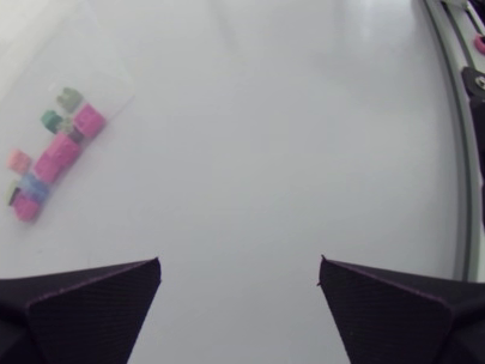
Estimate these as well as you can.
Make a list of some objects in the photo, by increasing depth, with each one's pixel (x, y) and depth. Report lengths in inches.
1. pink block: [25, 208]; 10.1 in
2. blue block: [30, 186]; 10.1 in
3. pink block: [46, 169]; 10.5 in
4. pink block: [62, 150]; 10.6 in
5. pink block: [88, 121]; 11.1 in
6. green block: [50, 120]; 11.6 in
7. pink block: [18, 161]; 11.7 in
8. green block: [70, 98]; 13.8 in

